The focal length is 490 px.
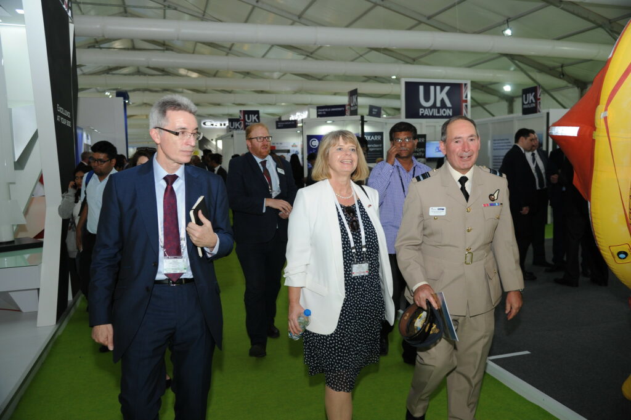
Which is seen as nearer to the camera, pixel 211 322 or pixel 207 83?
pixel 211 322

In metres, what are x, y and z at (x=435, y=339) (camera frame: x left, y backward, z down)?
(-0.53, -2.16, 0.57)

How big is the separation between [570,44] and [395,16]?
451 centimetres

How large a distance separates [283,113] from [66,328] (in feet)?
74.2

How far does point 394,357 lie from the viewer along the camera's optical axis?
3.78m

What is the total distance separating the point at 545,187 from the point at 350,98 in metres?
8.32

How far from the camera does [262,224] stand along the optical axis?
3.69 meters

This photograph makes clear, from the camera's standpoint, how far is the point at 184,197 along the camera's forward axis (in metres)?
2.04

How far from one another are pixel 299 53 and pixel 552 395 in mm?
16215

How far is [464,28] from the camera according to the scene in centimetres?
1363

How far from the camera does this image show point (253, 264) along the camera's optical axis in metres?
3.70

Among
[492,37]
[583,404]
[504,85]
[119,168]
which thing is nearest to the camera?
[583,404]

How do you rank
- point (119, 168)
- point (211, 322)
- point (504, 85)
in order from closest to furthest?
point (211, 322) < point (119, 168) < point (504, 85)

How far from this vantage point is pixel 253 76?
2227 centimetres

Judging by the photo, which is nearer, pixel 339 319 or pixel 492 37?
pixel 339 319

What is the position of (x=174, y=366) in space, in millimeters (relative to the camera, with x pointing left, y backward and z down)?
(605, -2102, 671)

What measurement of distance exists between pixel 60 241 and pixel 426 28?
39.4 feet

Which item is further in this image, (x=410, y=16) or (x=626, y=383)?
(x=410, y=16)

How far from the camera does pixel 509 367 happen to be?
3445 millimetres

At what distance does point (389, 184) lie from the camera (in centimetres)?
345

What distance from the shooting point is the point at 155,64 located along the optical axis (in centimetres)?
1516

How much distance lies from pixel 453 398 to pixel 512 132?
9680mm

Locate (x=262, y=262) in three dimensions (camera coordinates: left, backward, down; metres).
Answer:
(0.40, -3.76, 0.40)
